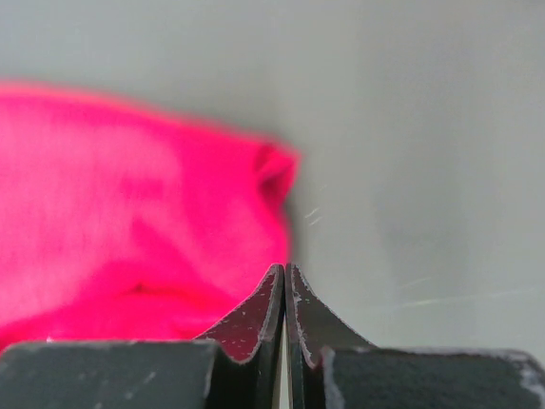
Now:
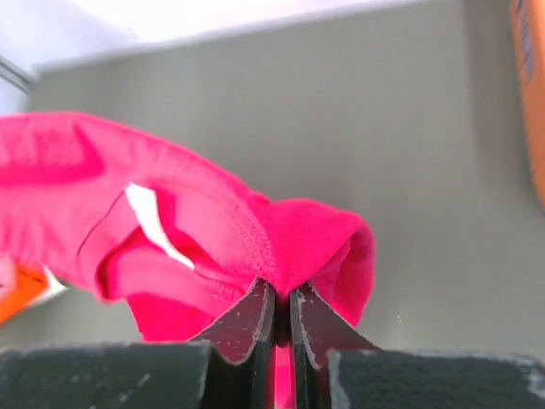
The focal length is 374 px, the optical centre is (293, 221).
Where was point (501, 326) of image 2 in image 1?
[493, 191]
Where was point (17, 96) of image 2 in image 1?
out of view
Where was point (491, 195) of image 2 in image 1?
out of view
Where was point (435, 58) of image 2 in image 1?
out of view
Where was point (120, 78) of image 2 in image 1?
out of view
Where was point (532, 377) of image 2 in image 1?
on the gripper
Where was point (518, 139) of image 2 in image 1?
out of view
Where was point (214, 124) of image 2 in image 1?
out of view
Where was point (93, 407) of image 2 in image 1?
on the gripper
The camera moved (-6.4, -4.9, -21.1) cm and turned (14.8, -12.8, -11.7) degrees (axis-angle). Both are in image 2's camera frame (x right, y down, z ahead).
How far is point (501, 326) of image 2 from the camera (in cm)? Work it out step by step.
Match in image 1: (493, 191)
Lens distortion: small
With the camera's turn undone = (493, 191) rotated by (-14.8, 12.8, 11.7) degrees = (617, 351)
Disparity in x = 617 - 501 = 116 px
Pixels from centre = 617 - 293 = 324 px
Depth = (focal length * move right - pixels from centre * move ahead) / disparity = (374 * (-6.4) - 324 * (-21.1)) / 116 = (-2393.6 - (-6836.4)) / 116 = 4442.8 / 116 = 38.3 cm
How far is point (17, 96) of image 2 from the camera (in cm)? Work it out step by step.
Match in image 1: out of view, so can't triangulate
Depth ≈ 82.1 cm
